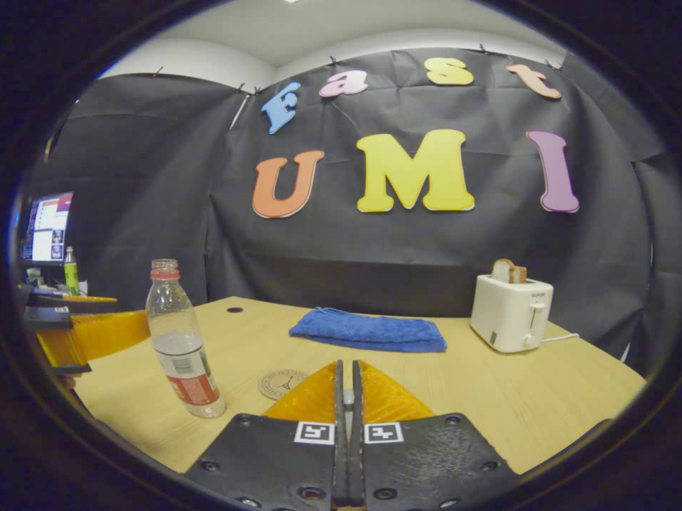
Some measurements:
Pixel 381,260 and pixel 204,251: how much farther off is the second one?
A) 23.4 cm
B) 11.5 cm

A

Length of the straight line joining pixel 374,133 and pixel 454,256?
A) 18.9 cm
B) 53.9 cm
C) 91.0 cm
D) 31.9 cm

B

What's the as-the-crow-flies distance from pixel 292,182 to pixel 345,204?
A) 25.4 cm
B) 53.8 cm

A

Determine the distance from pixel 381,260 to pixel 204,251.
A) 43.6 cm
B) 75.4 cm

B

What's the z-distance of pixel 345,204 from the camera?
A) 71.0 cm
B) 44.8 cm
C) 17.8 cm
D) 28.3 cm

A

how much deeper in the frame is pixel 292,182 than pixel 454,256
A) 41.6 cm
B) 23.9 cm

B

